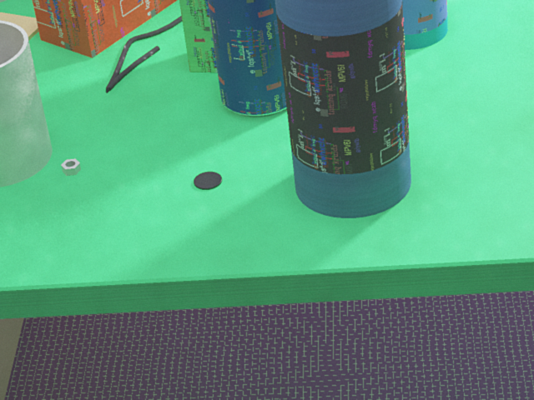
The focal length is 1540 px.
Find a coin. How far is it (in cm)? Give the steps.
Location: (208, 180)
Edges: (193, 180), (222, 180)
Span in pixels = 222 - 193 = 29 px
True span ~ 2.2 cm
Depth = focal length * true span / span in pixels = 1540 * 2.2 / 29 = 116.8 cm
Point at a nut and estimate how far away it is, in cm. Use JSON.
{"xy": [71, 167], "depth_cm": 121.0}
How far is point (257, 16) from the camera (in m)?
1.194
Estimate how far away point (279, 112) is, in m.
1.254
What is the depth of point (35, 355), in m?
2.074
